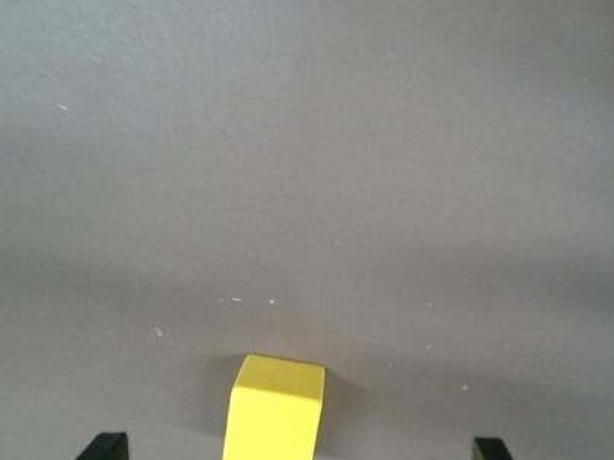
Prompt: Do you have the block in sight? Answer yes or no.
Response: Yes.

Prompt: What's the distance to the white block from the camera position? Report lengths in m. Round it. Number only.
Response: No white block in this image.

